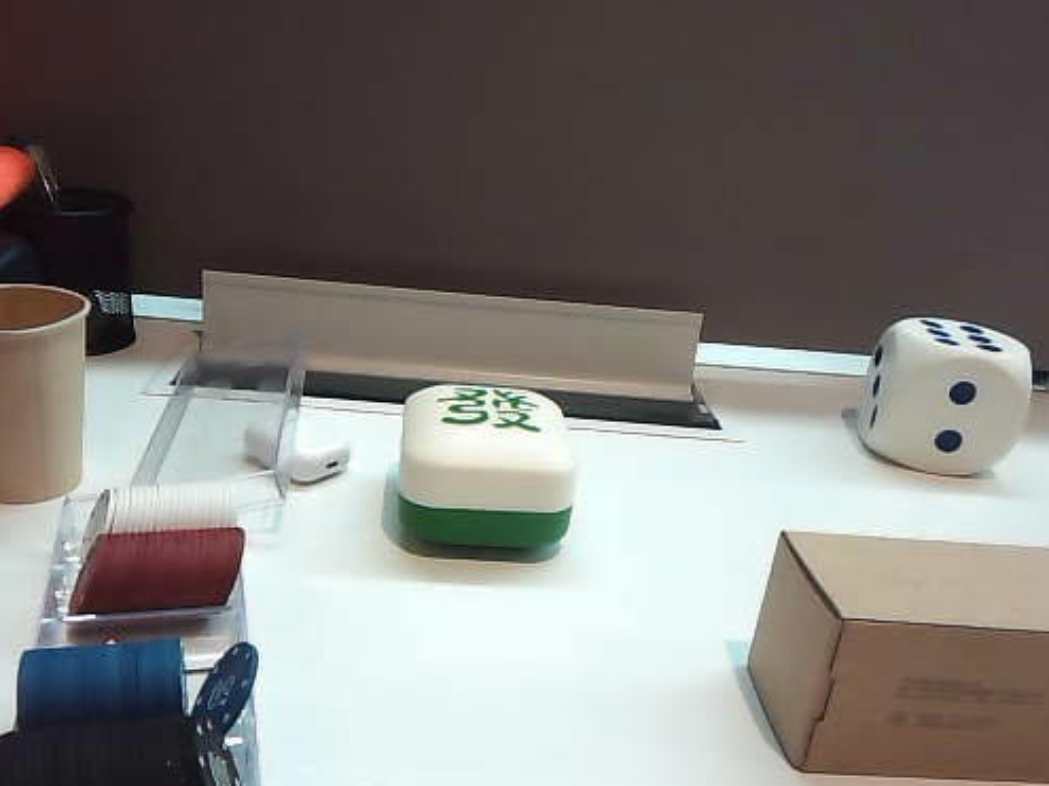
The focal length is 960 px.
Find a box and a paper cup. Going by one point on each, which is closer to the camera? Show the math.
Box: at (910, 657), depth ≈ 33.8 cm
Paper cup: at (11, 340), depth ≈ 43.8 cm
Comparison: 33.8 < 43.8
Closer to the camera: box
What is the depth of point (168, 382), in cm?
64.8
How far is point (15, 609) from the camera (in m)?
0.41
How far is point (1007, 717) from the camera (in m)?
0.35
